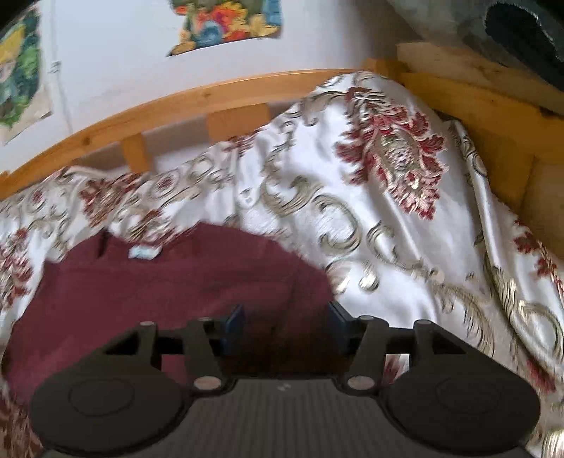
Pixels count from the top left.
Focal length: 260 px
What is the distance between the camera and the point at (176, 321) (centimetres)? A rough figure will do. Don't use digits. twenty-three centimetres
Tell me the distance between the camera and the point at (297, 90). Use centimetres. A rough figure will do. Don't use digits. forty-three centimetres
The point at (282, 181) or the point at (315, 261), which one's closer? the point at (315, 261)
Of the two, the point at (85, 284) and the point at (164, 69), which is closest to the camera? the point at (85, 284)
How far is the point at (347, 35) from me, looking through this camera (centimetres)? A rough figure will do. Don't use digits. forty-one centimetres
